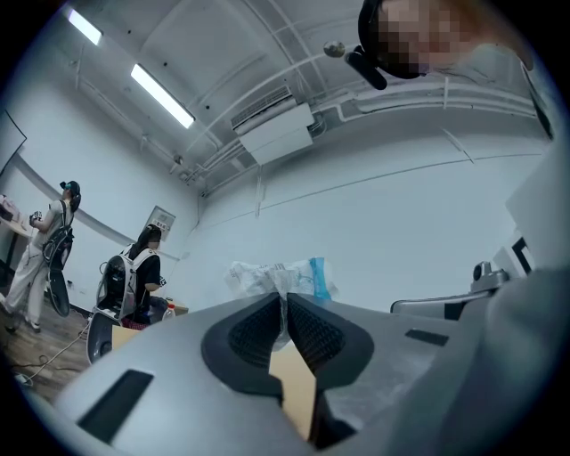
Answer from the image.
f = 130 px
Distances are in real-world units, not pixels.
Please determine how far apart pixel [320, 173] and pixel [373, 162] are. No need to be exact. 0.6 m
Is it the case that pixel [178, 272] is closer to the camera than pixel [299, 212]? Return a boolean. false
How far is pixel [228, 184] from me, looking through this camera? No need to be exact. The depth is 2.6 m.
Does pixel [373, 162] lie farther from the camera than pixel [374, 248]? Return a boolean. true
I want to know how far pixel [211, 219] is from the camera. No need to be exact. Approximately 2.4 m.
